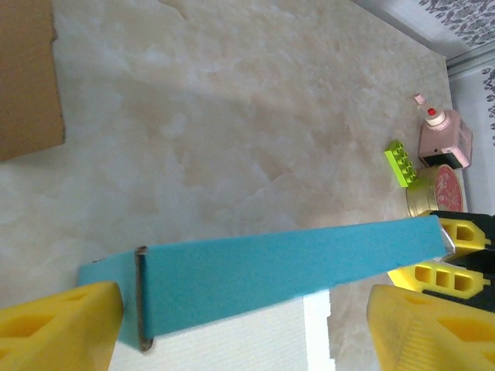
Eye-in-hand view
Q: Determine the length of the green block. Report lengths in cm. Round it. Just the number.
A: 6
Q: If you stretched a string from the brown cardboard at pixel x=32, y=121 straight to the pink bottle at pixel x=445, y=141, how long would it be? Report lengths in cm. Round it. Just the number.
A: 52
